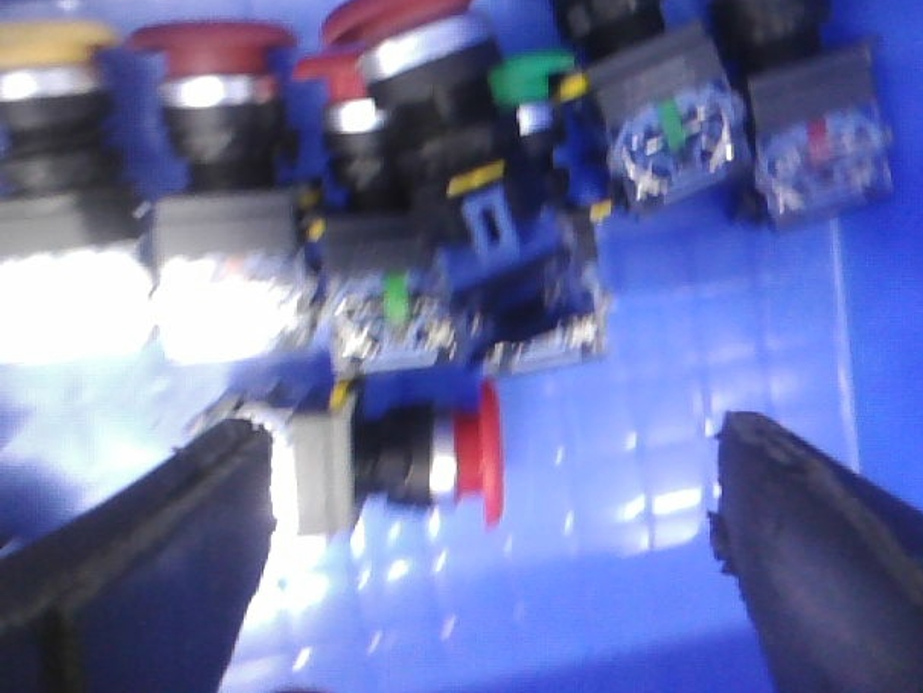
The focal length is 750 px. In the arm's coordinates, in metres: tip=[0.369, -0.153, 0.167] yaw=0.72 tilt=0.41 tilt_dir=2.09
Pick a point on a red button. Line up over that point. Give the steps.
Red button: at (419, 456)
Going straight down, the gripper lands at: (453, 442)
Gap right in the picture ~ -0.008 m
Gap up in the picture ~ -0.003 m
Picture right, in the arm's axes = (cos(yaw), sin(yaw)) = (cos(0.72), sin(0.72)) = (0.752, 0.659)
Picture up, in the arm's axes = (-sin(yaw), cos(yaw)) = (-0.659, 0.752)
Move = gap right * picture right + gap up * picture up = -0.008 * (0.752, 0.659) + (-0.003) * (-0.659, 0.752) = (-0.004, -0.008) m
Target = tip + move = (0.369, -0.153) + (-0.004, -0.008) = (0.365, -0.161) m
Distance to move = sqrt((-0.004)**2 + (-0.008)**2) = 0.009 m
Lined up already (within 0.02 m)? 0.009 < 0.02, so yes
